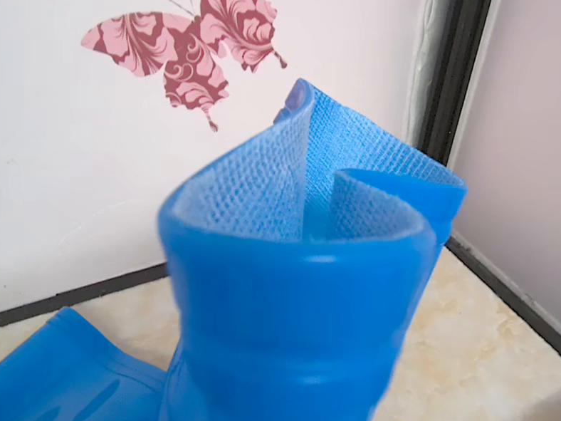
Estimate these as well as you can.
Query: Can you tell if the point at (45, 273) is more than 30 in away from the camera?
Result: no
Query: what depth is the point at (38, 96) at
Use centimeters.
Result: 40.0 cm
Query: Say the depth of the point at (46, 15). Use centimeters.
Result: 37.7 cm
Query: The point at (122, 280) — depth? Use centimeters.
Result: 48.3 cm
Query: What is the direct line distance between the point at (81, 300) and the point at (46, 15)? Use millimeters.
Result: 237 mm
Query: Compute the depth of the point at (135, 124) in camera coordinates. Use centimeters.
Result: 44.7 cm
